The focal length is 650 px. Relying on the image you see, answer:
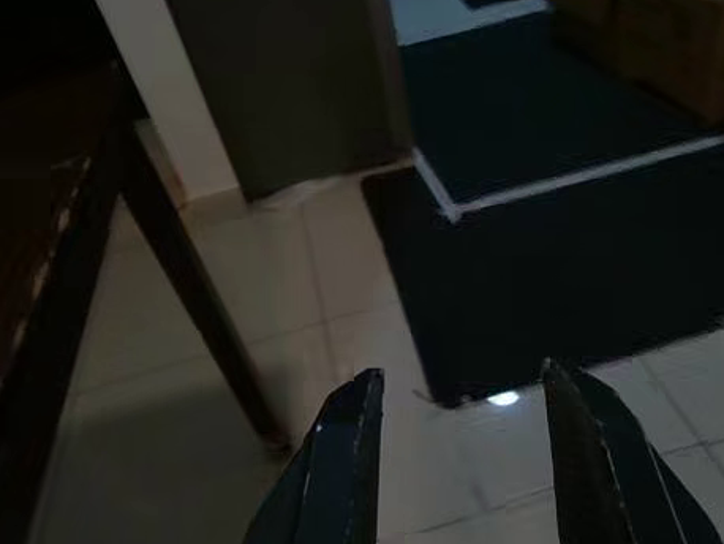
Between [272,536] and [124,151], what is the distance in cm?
64.3

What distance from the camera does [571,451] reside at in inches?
3.47

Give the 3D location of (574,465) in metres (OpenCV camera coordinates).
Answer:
(0.030, 0.027, 0.086)

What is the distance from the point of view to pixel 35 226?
19.74 inches

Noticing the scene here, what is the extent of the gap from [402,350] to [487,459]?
0.285m

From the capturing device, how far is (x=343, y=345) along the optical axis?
1.225 m

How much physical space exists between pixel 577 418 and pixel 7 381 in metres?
0.375

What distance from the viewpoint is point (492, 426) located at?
100.9 centimetres

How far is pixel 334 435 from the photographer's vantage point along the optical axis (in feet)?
0.280

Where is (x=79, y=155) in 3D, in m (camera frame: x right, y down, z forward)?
(-0.242, -0.100, 0.580)

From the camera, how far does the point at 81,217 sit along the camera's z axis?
0.518 metres

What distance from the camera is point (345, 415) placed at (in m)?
0.091

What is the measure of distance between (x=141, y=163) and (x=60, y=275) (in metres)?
0.308

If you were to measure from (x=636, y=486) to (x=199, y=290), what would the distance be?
82.8 cm

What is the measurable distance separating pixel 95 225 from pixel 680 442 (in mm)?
828

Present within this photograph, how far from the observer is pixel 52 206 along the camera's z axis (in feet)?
1.705

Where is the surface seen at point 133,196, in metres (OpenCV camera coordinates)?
(-0.258, -0.085, 0.758)

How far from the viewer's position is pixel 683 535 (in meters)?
0.067
